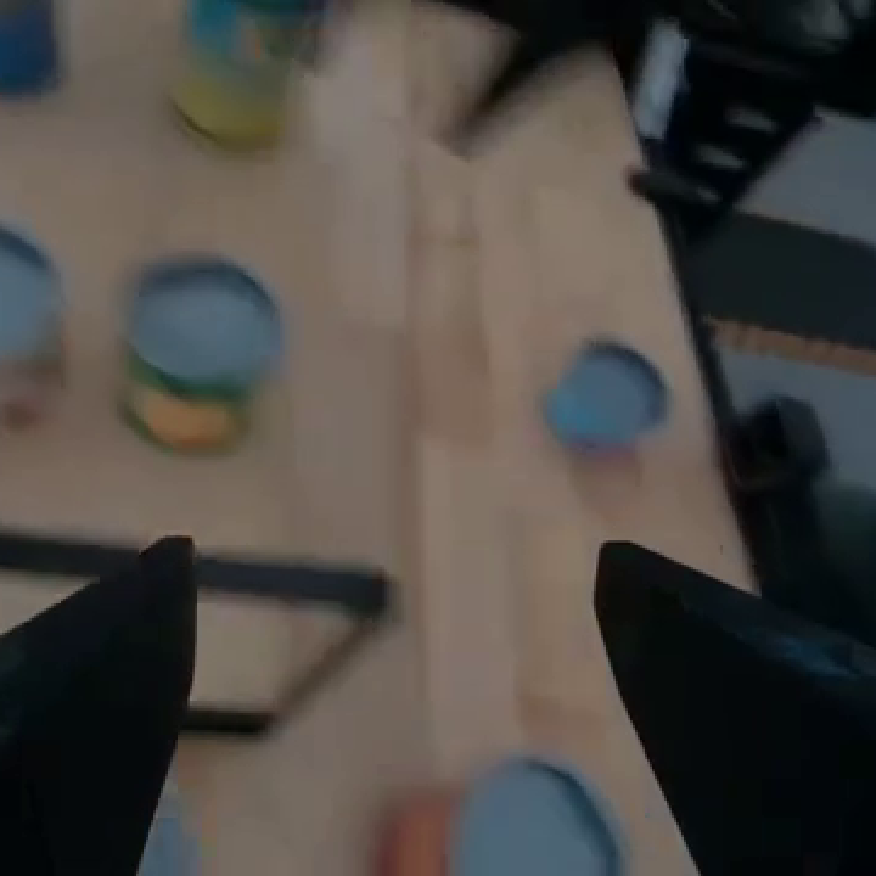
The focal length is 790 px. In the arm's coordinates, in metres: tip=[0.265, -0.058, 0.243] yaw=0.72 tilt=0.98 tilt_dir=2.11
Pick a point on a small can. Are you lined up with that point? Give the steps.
Small can: pixel (249, 35)
Spot straight below the gripper: (207, 846)
Gap right in the picture ≈ -0.027 m (measured parallel to the ground, though from here the point appears right of the landing spot)
Gap up in the picture ≈ 0.340 m
Picture right, in the arm's axes = (cos(yaw), sin(yaw)) = (cos(0.72), sin(0.72)) = (0.752, 0.659)
Picture up, in the arm's axes = (-sin(yaw), cos(yaw)) = (-0.659, 0.752)
Move = gap right × picture right + gap up × picture up = -0.027 × (0.752, 0.659) + 0.340 × (-0.659, 0.752) = (-0.244, 0.238) m
Target = tip + move = (0.265, -0.058) + (-0.244, 0.238) = (0.021, 0.180) m
Length of the move = √((-0.244)² + 0.238²) = 0.341 m
Lined up (within 0.02 m)? 0.341 ≥ 0.02, so no
